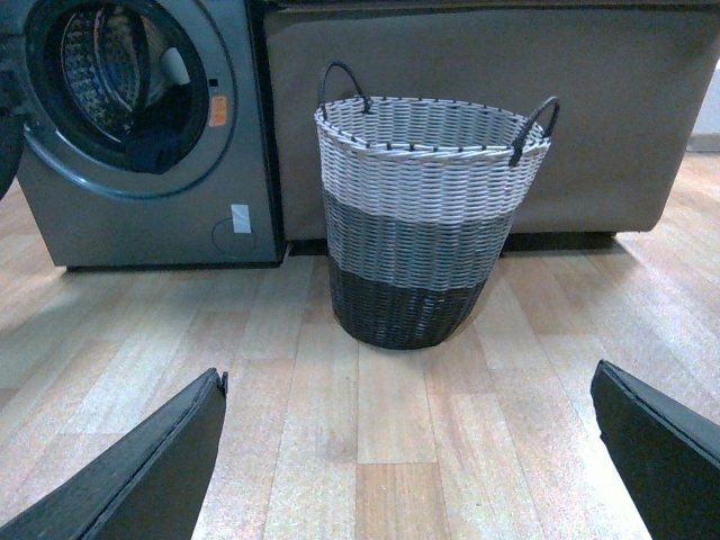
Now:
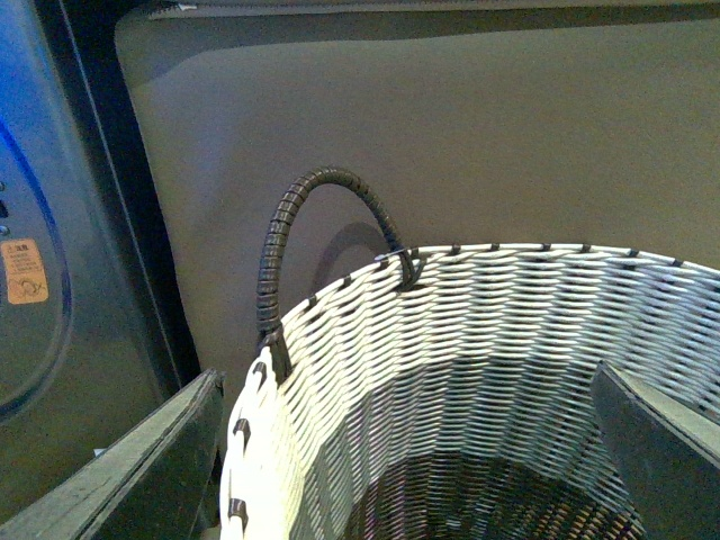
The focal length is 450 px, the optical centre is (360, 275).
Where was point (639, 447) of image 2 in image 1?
on the gripper
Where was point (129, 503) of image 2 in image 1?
on the gripper
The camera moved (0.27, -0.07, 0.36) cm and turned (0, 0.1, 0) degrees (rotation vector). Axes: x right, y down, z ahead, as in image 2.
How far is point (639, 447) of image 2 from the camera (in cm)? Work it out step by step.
In image 1: it moves with the camera, so can't triangulate
Depth by eye ~ 8.0 cm
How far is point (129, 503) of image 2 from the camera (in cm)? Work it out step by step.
In image 1: it moves with the camera, so can't triangulate
Depth by eye ~ 6.4 cm
